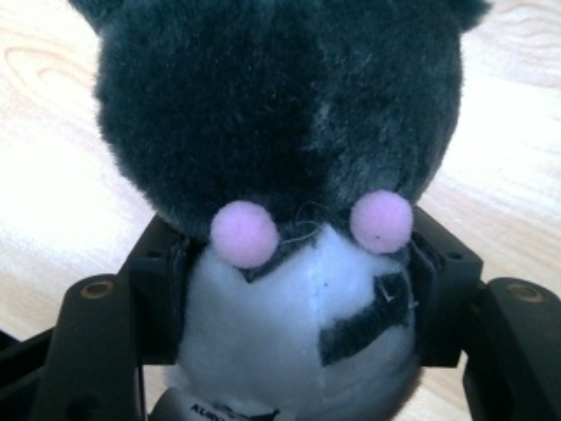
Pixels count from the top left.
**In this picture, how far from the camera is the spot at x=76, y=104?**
7.7 inches

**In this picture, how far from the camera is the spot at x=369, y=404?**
2.9 inches

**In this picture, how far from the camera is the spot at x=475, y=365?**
2.9 inches

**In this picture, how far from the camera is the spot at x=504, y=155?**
8.2 inches

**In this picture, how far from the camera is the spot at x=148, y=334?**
2.9 inches

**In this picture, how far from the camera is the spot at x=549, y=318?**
2.6 inches

